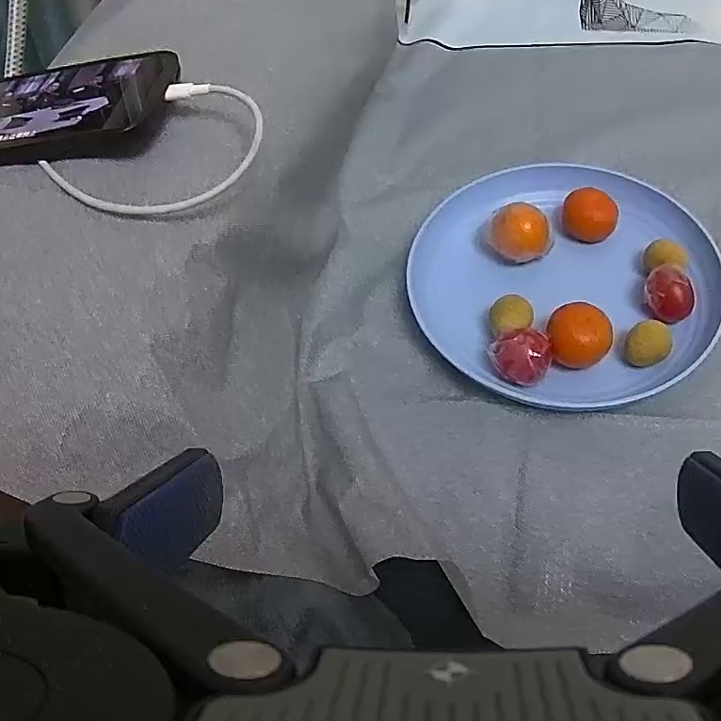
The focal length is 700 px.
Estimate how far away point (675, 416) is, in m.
0.377
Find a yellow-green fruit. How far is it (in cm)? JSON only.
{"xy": [649, 341], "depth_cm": 39.1}
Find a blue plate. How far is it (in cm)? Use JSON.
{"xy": [456, 277], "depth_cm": 44.3}
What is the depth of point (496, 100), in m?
0.586
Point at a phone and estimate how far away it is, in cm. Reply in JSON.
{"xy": [100, 107], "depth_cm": 30.9}
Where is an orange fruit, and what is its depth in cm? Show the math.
Location: (581, 332)
Edges: (572, 302), (589, 366)
Apparent size = √((589 − 572)² + (366 − 302)²) = 66 px
Physical size ≈ 3.8 cm
Depth = focal length × physical size ÷ apparent size = 700 × 3.8 ÷ 66 = 40.3 cm
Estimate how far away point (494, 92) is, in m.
0.594
